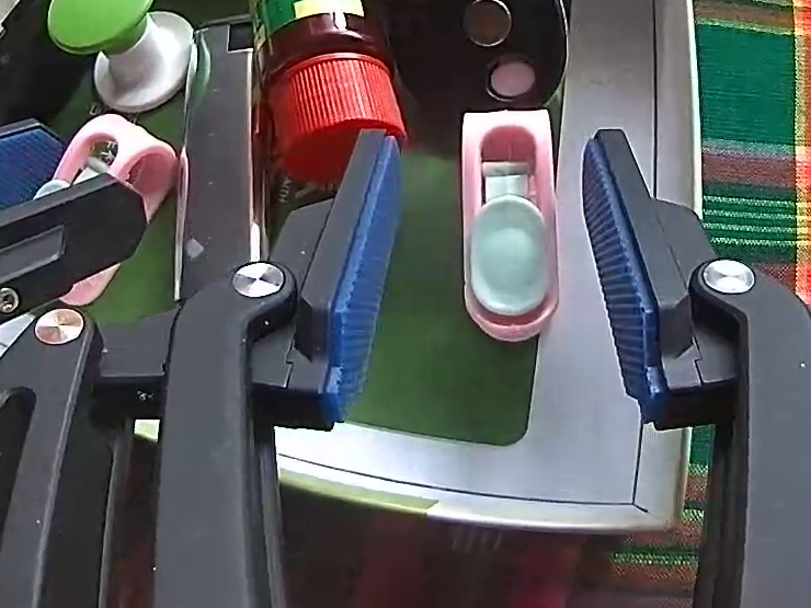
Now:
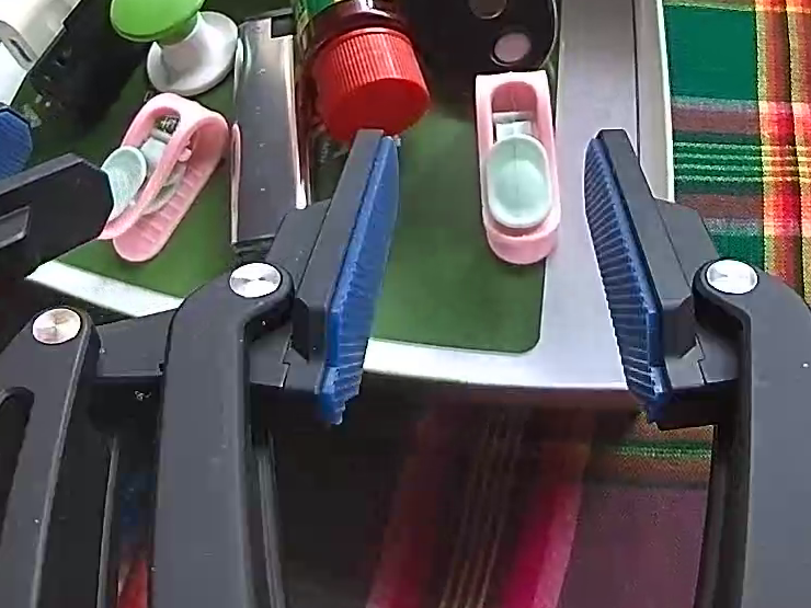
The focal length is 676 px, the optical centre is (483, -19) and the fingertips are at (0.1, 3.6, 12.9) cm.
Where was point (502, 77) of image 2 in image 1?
[496, 117]
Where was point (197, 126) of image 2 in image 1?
[140, 155]
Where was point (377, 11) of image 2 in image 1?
[349, 31]
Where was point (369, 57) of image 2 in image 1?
[336, 90]
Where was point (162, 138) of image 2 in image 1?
[99, 169]
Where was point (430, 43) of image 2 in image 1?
[413, 66]
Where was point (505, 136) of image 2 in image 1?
[496, 196]
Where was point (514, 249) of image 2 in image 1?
[501, 330]
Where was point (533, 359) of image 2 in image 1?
[518, 453]
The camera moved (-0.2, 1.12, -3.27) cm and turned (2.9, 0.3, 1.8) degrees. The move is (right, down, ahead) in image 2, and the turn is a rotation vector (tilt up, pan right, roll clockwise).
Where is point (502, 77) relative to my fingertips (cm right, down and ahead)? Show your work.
Same point in image 1: (496, 117)
Lens distortion: small
Corrected for the turn = (496, 117) rotated by (-2.9, -0.3, -1.8) degrees = (497, 153)
Disparity in y = 153 − 77 = 76 px
Pixels from centre = 153 − (-19) = 172 px
Depth = (focal length × move down − pixels from centre × move ahead) ÷ disparity = (676 × 1.12 − 172 × (-3.27)) ÷ 76 = (757.12 − (-562.44)) ÷ 76 = 1319.56 ÷ 76 = 17.4 cm
Right of the camera = (x − centre x) × depth ÷ focal length = (502 − 483) × 17.4 ÷ 676 = 0.5 cm
Down from the camera = (y − centre y) × depth ÷ focal length = (77 − (-19)) × 17.4 ÷ 676 = 2.5 cm
Offset = (right, down, depth) − fingertips = (0.5, 2.5, 17.4) − (0.1, 3.6, 12.9) = (0.4, -1.1, 4.5) cm
Would closing now pinch that exact spot? no
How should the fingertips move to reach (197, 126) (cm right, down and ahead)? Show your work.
Same point in image 1: (140, 155)
Lens distortion: too large to triangulate
Depth by eye ≈ 16.5 cm
Right of the camera ≈ -7.6 cm
Down from the camera ≈ 3.9 cm
Offset = (right, down, depth) − fingertips = (-7.6, 3.9, 16.5) − (0.1, 3.6, 12.9) = (-7.7, 0.3, 3.6) cm
Would closing now pinch that exact spot? no
